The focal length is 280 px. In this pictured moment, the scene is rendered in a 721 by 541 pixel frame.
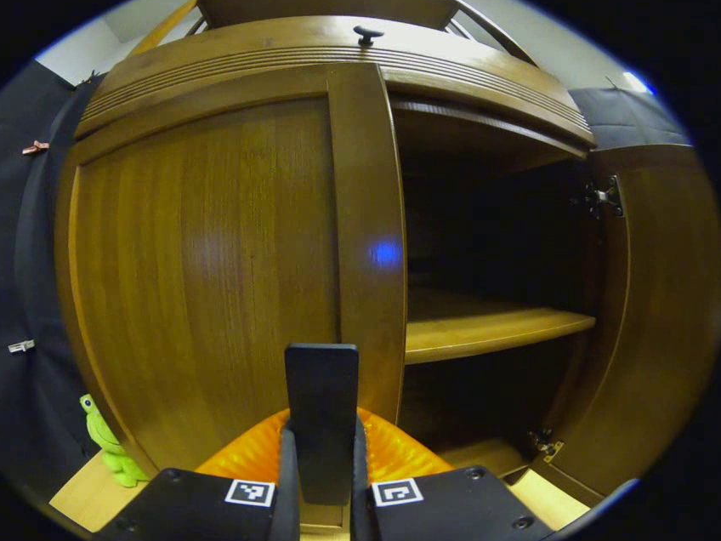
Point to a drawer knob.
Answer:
[367,35]

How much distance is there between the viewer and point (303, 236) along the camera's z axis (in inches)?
5.81

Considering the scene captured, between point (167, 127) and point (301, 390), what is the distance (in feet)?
0.693

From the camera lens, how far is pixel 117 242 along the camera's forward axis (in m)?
0.138

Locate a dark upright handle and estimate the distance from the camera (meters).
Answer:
(322, 392), 0.111 meters

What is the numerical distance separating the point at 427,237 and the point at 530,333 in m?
0.356

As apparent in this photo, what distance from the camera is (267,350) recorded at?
0.147 metres

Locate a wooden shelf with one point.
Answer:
(493, 329)

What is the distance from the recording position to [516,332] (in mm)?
212

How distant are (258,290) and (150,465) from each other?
0.870 feet

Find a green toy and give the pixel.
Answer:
(107,442)

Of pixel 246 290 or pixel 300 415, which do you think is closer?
pixel 300 415

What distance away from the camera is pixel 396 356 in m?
0.153

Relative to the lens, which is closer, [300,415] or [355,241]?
[300,415]

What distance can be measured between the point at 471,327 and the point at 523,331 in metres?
0.052

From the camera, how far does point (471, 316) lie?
0.277m

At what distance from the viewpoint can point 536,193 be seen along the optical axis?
324 millimetres

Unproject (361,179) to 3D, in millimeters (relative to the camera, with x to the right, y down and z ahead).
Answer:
(2, -57, 143)

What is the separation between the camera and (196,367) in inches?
5.82

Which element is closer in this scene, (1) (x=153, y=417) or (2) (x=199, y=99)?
(2) (x=199, y=99)

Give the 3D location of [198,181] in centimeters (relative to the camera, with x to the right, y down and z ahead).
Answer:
(-9.8, -6.6, 14.0)
